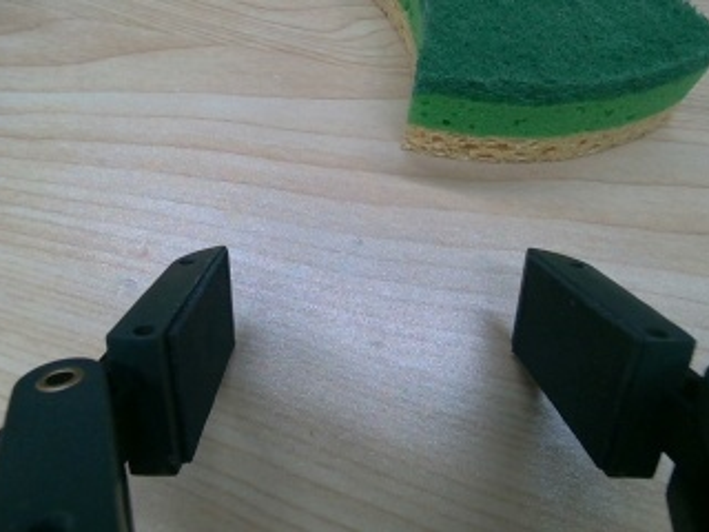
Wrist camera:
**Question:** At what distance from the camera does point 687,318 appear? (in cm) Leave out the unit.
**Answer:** 11.6

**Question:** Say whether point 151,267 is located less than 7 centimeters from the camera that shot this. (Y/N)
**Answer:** N

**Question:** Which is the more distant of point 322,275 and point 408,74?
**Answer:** point 408,74

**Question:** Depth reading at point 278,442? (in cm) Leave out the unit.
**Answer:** 9.8

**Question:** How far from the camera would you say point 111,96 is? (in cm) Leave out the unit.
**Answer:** 14.1

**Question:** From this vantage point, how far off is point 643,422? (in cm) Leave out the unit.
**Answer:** 6.8

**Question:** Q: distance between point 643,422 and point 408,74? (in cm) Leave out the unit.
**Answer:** 11.8

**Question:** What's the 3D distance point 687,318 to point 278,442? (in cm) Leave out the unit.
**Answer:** 9.9

